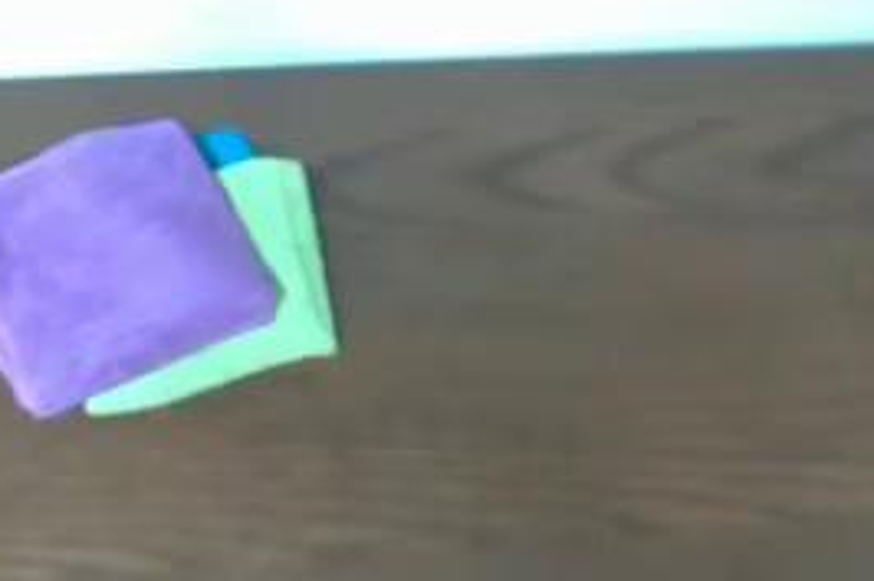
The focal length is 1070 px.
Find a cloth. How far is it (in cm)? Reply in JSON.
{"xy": [106, 277], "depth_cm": 57.1}
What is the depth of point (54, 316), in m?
0.568
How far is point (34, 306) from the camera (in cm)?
56.8
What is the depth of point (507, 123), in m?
0.720
